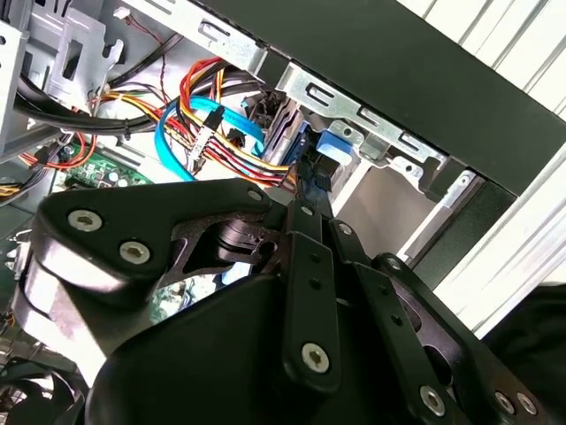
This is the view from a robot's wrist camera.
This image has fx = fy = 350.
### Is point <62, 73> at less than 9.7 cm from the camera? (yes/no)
no

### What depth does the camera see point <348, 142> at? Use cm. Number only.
16.5

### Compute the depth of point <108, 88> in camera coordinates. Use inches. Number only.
10.5

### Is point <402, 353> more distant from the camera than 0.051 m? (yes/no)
yes

